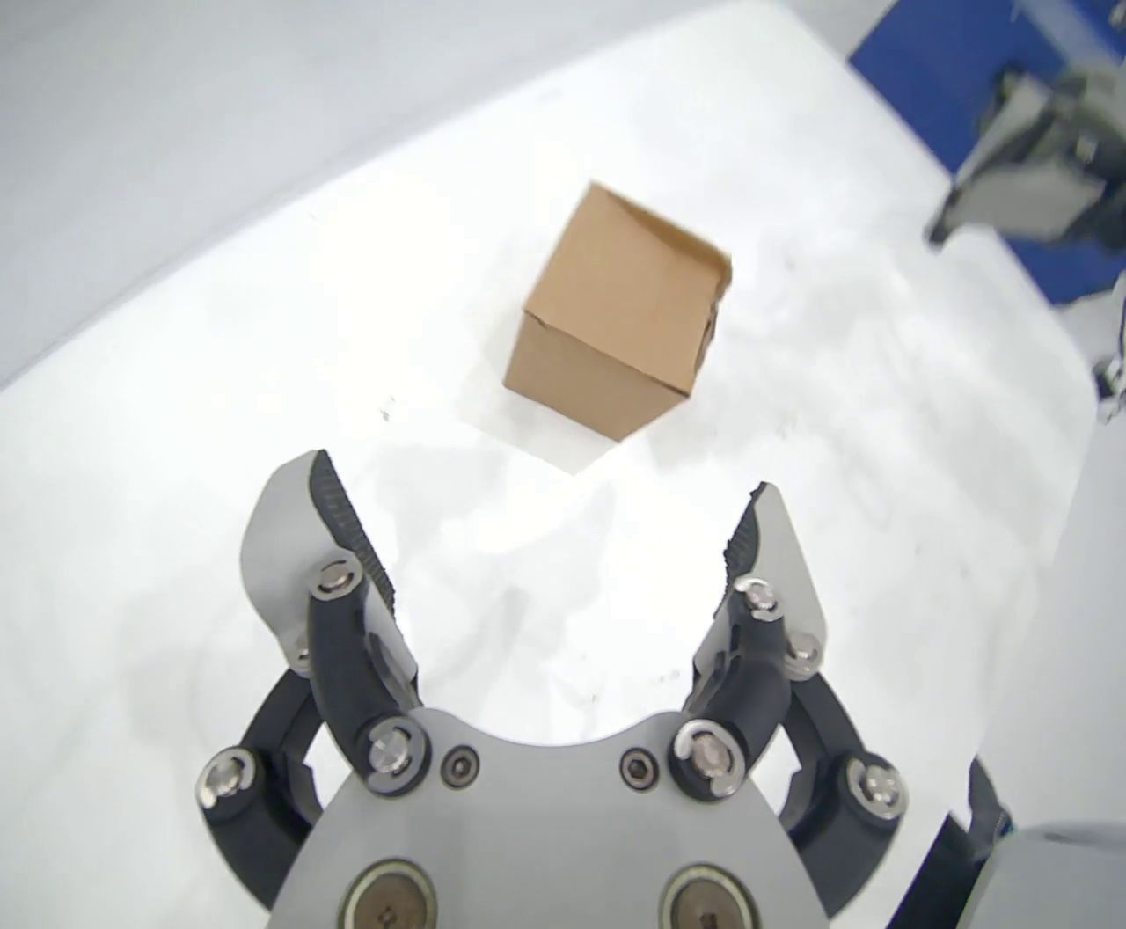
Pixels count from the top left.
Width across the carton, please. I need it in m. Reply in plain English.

The carton is roughly 0.082 m across.

